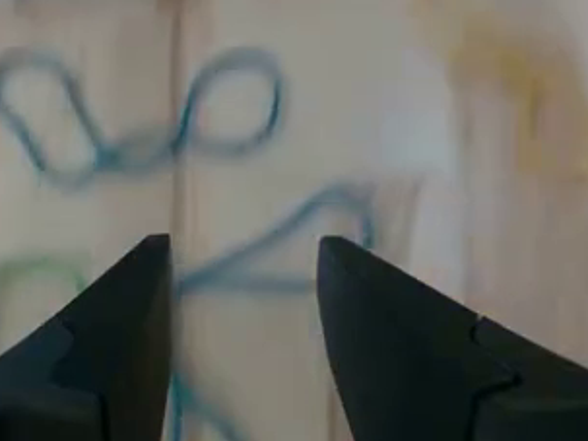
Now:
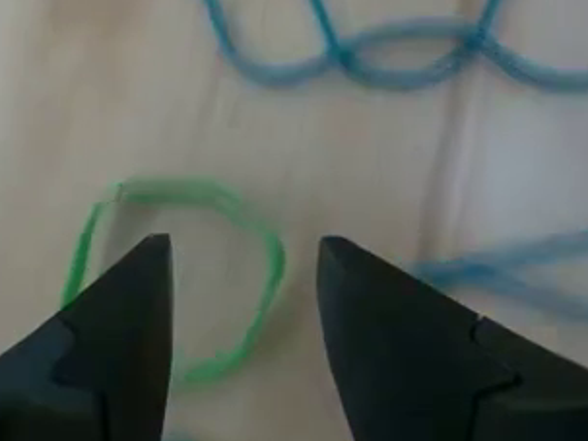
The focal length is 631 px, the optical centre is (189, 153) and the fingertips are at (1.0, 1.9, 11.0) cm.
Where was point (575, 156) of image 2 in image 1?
[248, 192]
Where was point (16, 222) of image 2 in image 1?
out of view
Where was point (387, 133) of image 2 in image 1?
[142, 200]
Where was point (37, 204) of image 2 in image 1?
out of view
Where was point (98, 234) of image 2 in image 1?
out of view
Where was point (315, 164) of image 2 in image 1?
[103, 229]
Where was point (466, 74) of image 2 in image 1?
[181, 155]
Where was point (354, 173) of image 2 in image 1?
[126, 230]
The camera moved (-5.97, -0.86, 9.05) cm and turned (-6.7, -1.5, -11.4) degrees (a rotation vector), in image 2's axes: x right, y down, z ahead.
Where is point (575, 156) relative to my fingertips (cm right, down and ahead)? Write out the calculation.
Same point in image 1: (248, 192)
Lens distortion: small
Without the rotation = (248, 192) rotated by (6.7, 1.5, 11.4) degrees = (263, 131)
Parallax in x = 263 - 575 = -312 px
Pixels from centre = 263 - 189 = 74 px
Depth = (focal length · move right - pixels from centre · move ahead) / parallax = (631 · (-5.97) - 74 · 9.05) / (-312) = (-3767.07 - 669.7) / (-312) = -4436.77 / (-312) = 14.2 cm
Right of the camera = (x - centre x) · depth / focal length = (575 - 189) · 14.2 / 631 = 8.7 cm
Down from the camera = (y - centre y) · depth / focal length = (156 - 153) · 14.2 / 631 = 0.1 cm
Offset = (right, down, depth) - fingertips = (8.7, 0.1, 14.2) - (1.0, 1.9, 11.0) = (7.7, -1.8, 3.2) cm
Would closing now pinch that exact spot? no
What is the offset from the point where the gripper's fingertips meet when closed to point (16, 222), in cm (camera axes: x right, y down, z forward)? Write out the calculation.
Same point in image 1: out of view, so can't triangulate
Depth by eye ≈ 17.0 cm
Right of the camera = (x - centre x) · depth / focal length = (16 - 189) · 17.0 / 631 = -4.7 cm
Down from the camera = (y - centre y) · depth / focal length = (222 - 153) · 17.0 / 631 = 1.9 cm
Offset = (right, down, depth) - fingertips = (-4.7, 1.9, 17.0) - (1.0, 1.9, 11.0) = (-5.7, 0.0, 6.0) cm
Would closing now pinch that exact spot? no
